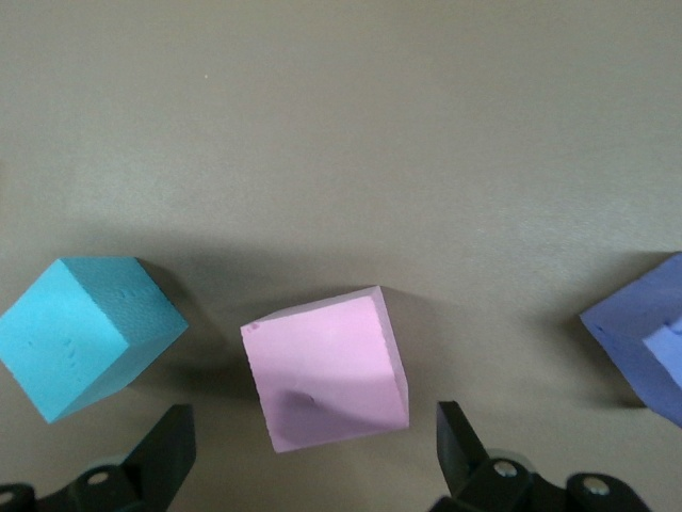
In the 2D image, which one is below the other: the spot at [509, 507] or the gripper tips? The spot at [509, 507]
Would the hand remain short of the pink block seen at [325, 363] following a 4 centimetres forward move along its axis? Nope
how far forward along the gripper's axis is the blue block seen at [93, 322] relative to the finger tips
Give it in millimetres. 42 millimetres
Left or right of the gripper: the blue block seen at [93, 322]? Left
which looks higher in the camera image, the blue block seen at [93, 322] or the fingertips The blue block seen at [93, 322]
